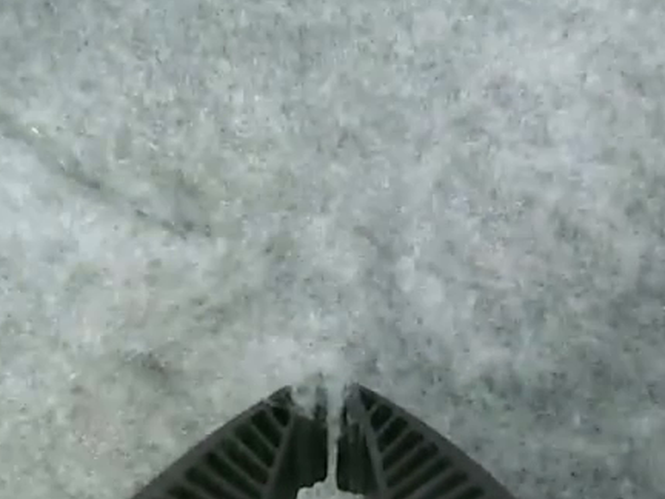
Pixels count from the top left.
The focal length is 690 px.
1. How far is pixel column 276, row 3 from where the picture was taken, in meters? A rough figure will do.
0.15 m
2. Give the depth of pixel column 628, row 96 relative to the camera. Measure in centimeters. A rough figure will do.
14 cm
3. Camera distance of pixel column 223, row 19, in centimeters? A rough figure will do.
15 cm
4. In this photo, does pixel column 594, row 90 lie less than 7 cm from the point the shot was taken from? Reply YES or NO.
NO
